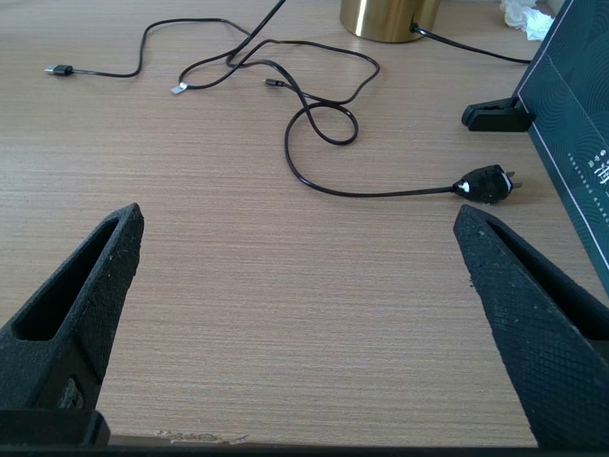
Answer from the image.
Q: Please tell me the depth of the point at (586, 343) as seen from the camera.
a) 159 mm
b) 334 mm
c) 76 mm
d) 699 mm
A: c
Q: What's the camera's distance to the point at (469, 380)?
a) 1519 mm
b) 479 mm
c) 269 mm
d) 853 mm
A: c
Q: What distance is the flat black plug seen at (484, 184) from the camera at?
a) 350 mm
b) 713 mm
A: a
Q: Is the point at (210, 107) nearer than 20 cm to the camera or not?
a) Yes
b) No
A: b
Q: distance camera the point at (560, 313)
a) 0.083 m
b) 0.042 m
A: a
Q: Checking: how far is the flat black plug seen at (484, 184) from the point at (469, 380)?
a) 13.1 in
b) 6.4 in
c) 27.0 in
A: b
